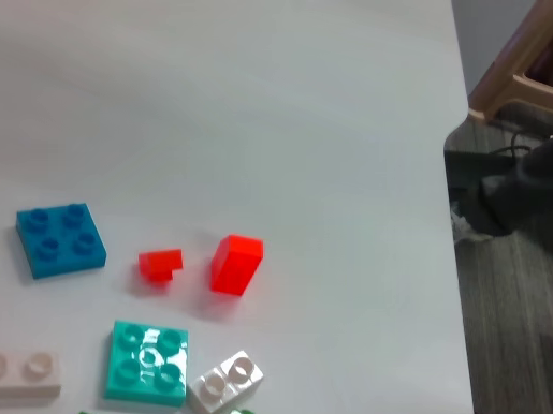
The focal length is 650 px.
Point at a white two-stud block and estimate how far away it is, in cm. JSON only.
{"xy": [2, 374], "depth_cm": 23.9}
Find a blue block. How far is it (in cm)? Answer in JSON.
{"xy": [59, 236], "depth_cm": 28.7}
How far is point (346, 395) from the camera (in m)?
0.291
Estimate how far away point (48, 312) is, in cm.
27.2
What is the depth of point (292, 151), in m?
0.383
